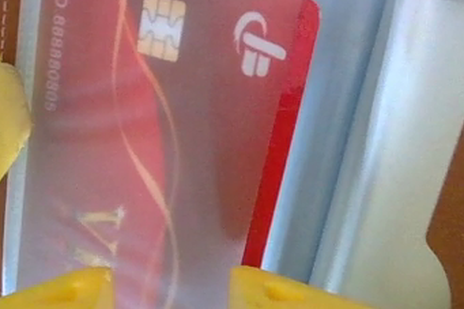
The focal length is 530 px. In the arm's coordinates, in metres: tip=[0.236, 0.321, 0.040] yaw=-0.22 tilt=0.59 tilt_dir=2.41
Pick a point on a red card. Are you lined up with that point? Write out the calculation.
Red card: at (153, 153)
Going straight down, the gripper lands at: (194, 271)
Error right in the picture ≈ -0.008 m
Error up in the picture ≈ 0.022 m
Picture right, in the arm's axes = (cos(yaw), sin(yaw)) = (cos(-0.22), sin(-0.22)) = (0.976, -0.218)
Picture up, in the arm's axes = (-sin(yaw), cos(yaw)) = (0.218, 0.976)
Move = error right · picture right + error up · picture up = -0.008 · (0.976, -0.218) + 0.022 · (0.218, 0.976) = (-0.003, 0.023) m
Target = tip + move = (0.236, 0.321) + (-0.003, 0.023) = (0.233, 0.344) m
Length of the move = √((-0.003)² + 0.023²) = 0.023 m
Lined up (within 0.02 m)? 0.023 ≥ 0.02, so no
